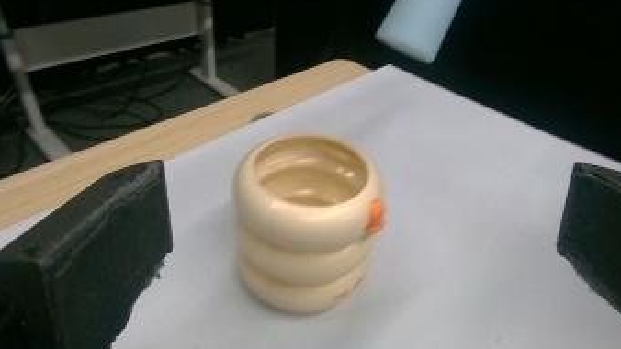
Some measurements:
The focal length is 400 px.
[INFO] the cup at x=307, y=223 width (real): 0.10 meters
